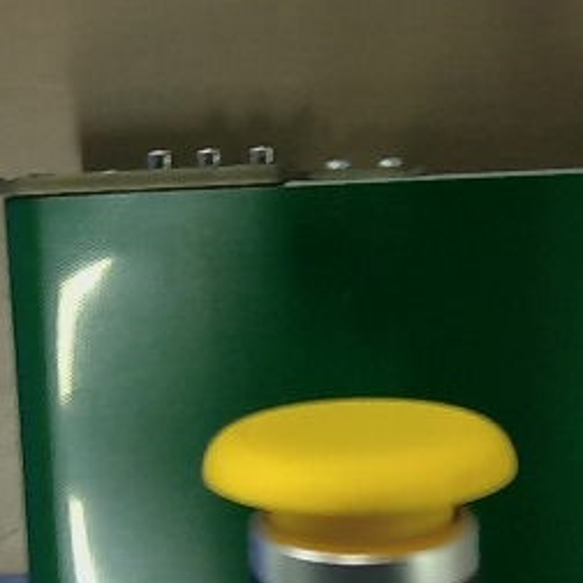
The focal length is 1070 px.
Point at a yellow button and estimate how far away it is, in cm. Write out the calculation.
Pixel: (348, 473)
Endpoints: (204, 474), (512, 474)
Apparent span = 512 - 204 = 308 px
Physical span ~ 4.2 cm
Distance = focal length * physical span / apparent span = 1070 * 4.2 / 308 = 14.6 cm
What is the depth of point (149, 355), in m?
0.30
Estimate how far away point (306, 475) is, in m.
0.14
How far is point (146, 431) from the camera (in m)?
0.31
